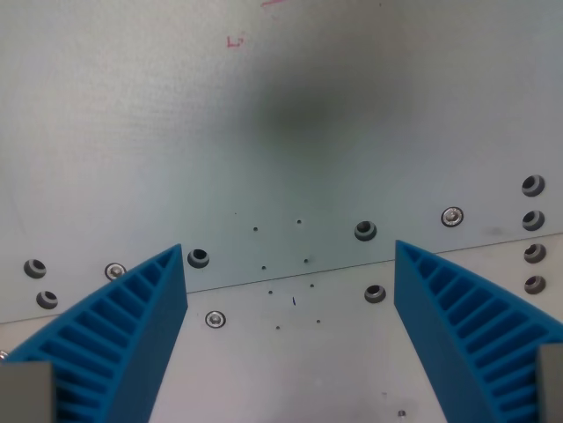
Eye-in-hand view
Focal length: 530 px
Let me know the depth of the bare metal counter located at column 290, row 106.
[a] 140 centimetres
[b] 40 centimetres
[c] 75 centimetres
b
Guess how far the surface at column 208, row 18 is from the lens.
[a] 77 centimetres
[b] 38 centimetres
b
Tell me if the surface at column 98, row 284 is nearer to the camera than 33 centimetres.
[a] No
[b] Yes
a
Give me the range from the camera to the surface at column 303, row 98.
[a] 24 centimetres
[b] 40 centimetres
b
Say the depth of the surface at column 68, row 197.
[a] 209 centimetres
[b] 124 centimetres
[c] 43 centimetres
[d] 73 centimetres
c
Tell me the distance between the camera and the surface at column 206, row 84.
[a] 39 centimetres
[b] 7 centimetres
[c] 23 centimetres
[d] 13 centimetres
a
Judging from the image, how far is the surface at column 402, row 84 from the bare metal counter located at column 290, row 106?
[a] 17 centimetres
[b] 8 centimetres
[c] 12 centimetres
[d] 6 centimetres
b
